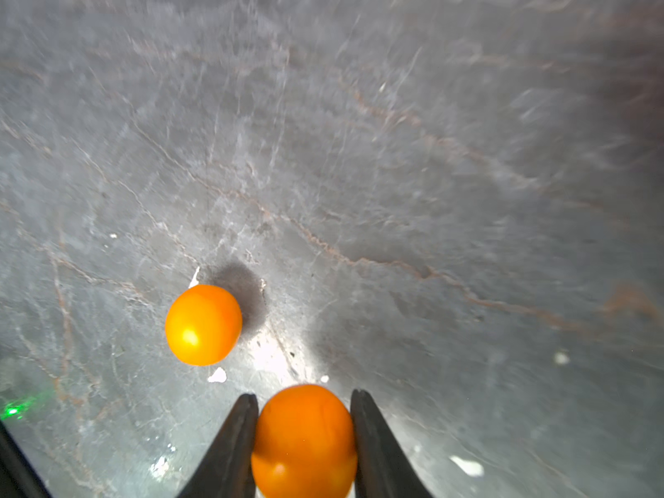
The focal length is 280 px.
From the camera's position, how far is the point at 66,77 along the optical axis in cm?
15.9

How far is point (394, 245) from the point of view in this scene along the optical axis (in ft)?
0.41

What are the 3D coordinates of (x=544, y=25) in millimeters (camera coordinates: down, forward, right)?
(-82, 118, 82)

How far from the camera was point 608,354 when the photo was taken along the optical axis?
0.373ft

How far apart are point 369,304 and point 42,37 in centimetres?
25.8

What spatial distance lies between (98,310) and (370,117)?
180mm

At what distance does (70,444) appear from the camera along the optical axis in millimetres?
154

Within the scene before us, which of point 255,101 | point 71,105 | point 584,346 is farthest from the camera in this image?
point 71,105

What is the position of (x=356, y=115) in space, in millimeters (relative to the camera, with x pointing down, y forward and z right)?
(-57, 129, 11)

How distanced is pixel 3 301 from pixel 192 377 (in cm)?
15.2

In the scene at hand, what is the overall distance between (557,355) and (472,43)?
0.12 metres

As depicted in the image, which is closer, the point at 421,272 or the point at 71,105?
the point at 421,272

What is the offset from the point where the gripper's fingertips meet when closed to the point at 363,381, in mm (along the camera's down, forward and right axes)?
(5, 32, 23)

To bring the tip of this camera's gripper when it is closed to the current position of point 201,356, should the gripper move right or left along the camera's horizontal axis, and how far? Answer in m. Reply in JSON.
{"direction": "left", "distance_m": 0.045}

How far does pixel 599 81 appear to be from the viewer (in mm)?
115

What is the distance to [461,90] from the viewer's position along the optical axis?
0.12m

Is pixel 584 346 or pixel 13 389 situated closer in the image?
pixel 584 346

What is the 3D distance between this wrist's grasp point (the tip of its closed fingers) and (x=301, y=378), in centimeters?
3.8

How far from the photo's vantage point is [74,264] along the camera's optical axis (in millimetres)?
155

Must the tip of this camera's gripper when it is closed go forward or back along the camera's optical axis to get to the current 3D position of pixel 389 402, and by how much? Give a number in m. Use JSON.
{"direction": "forward", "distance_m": 0.030}

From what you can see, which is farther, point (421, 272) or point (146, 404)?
point (146, 404)

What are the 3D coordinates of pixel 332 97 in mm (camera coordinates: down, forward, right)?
(-66, 131, 0)

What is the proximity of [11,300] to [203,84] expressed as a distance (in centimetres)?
18.5

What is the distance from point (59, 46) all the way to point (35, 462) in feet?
0.81

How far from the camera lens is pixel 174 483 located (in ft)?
0.47

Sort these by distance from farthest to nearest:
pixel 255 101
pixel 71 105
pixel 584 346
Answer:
pixel 71 105, pixel 255 101, pixel 584 346

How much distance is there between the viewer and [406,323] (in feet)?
0.41
